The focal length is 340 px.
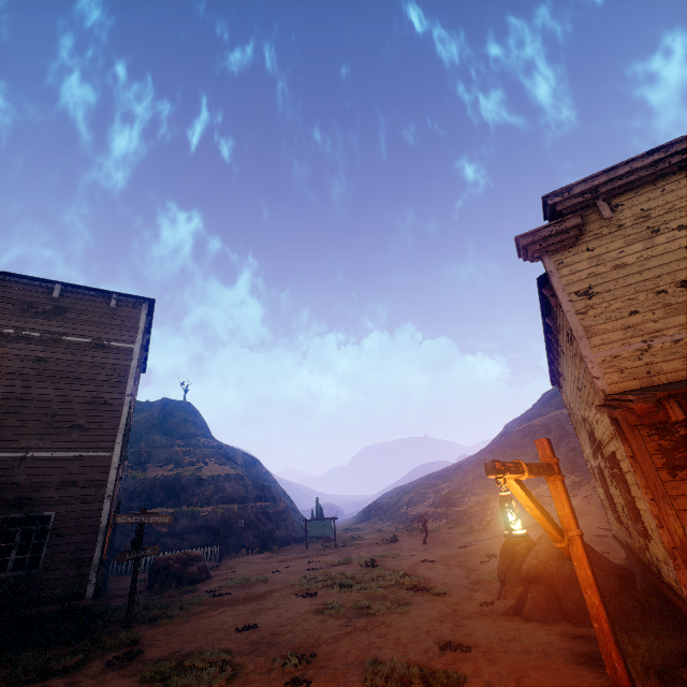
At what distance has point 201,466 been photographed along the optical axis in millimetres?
37781

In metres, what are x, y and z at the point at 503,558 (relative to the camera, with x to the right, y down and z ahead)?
(4.75, 6.37, 10.16)

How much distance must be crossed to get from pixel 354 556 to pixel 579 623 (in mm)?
15988

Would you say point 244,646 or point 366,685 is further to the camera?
point 244,646

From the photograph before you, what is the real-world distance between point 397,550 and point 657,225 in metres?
22.3

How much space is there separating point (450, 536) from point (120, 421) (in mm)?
26478

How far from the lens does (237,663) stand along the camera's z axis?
7.31m

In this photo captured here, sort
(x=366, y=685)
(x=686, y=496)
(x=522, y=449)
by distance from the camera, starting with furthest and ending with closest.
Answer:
(x=522, y=449) → (x=366, y=685) → (x=686, y=496)

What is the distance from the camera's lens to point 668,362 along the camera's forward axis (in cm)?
615

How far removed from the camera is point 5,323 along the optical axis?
38.0ft

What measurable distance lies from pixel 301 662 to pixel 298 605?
5.14m

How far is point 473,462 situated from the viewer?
152 feet

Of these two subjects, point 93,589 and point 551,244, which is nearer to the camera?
point 551,244

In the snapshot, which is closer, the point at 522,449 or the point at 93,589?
the point at 93,589

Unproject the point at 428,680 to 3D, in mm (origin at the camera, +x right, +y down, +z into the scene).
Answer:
(1465, 5779, 5898)

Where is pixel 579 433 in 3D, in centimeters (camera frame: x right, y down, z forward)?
(913, 347, 1331)

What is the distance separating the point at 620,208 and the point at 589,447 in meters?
7.57

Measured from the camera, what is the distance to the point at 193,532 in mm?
26047

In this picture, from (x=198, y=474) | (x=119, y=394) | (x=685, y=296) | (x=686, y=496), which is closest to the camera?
(x=686, y=496)

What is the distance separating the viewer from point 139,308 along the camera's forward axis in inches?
548

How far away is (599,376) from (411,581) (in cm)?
1111

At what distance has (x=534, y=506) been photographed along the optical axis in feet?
13.3

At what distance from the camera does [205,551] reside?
77.7 feet
